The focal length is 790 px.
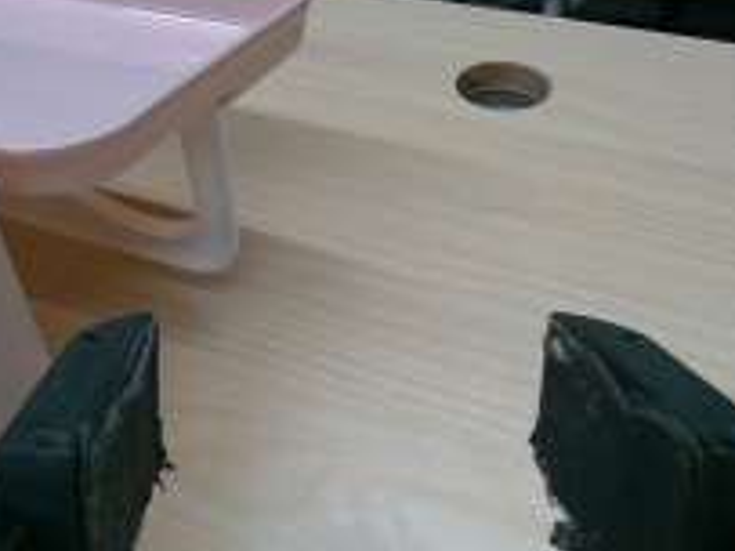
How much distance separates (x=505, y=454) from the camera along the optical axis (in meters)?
0.27

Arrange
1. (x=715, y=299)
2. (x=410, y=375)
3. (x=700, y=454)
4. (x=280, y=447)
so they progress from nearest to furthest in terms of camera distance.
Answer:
(x=700, y=454) < (x=280, y=447) < (x=410, y=375) < (x=715, y=299)

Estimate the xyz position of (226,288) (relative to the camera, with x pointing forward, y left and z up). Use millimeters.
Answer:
(323, 59, -5)

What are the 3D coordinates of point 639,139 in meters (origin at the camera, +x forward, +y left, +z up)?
(0.398, -0.129, 0.064)

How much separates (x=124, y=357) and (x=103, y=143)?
0.12 m

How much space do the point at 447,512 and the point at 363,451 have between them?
35 mm

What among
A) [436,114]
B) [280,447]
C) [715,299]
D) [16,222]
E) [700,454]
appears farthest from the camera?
[436,114]

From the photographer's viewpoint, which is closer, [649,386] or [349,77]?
[649,386]

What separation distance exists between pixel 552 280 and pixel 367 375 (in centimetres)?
8.9

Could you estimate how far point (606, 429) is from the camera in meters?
0.09

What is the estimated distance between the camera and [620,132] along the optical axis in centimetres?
40.2

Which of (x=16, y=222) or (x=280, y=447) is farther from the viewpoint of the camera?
(x=16, y=222)

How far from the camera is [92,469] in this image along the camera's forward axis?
69mm

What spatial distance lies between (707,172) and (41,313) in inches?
11.86

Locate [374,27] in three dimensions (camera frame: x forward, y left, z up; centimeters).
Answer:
(48.5, -0.3, 14.8)

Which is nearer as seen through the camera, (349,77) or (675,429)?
(675,429)

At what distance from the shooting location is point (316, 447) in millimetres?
267

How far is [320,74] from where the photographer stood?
0.45 m

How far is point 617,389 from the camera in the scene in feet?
0.28

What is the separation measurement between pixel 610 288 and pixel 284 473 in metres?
0.15

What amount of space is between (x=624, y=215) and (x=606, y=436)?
0.28 m

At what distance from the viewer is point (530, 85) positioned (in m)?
0.45

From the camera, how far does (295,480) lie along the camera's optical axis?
0.845ft
